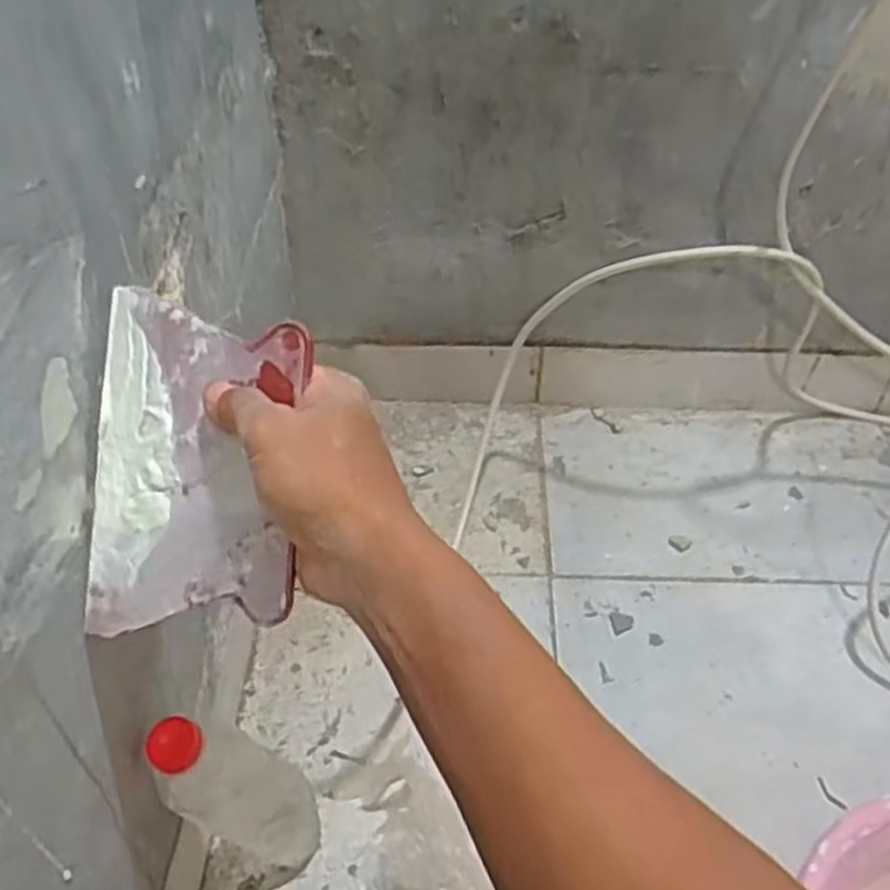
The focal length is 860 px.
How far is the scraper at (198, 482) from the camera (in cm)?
41.0
